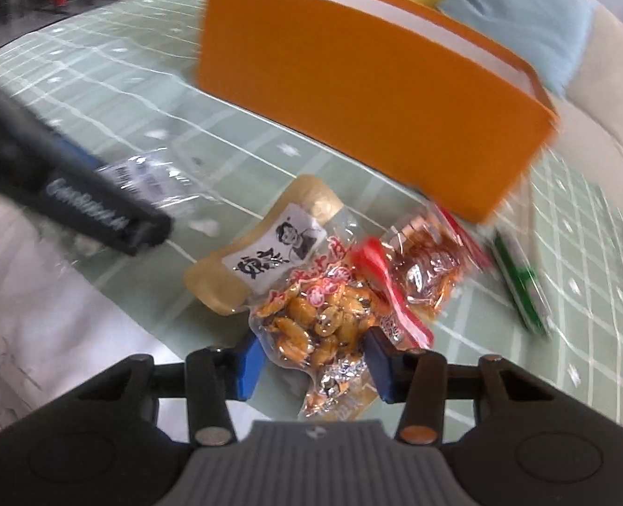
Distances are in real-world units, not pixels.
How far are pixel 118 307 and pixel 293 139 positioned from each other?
188 millimetres

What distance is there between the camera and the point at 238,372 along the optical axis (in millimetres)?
94

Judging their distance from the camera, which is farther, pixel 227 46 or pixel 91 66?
pixel 91 66

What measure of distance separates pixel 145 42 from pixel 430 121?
0.366 meters

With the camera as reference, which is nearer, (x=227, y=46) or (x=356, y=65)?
(x=356, y=65)

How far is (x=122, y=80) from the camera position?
0.285m

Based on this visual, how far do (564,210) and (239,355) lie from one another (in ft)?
1.362

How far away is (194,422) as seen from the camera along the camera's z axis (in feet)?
0.197

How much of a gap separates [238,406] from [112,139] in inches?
8.52

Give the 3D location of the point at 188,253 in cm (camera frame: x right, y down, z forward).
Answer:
(-7.0, 0.1, 18.9)

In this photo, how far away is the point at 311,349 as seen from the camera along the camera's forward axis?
12.8 centimetres

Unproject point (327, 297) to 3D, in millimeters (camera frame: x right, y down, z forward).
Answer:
(6, 17, 136)

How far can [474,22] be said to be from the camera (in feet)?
2.379

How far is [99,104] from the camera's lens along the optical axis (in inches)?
9.98

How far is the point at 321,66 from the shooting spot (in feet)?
0.760

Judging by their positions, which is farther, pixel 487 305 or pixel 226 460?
pixel 487 305

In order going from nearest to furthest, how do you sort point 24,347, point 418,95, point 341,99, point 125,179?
point 24,347, point 125,179, point 418,95, point 341,99

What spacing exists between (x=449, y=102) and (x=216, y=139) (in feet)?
0.570

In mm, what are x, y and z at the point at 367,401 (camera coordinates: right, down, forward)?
(23, 62, 136)

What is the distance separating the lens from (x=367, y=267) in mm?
147

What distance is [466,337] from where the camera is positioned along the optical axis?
19.9cm

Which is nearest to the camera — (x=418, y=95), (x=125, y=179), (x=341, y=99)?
(x=125, y=179)

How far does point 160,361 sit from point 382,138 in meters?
0.213
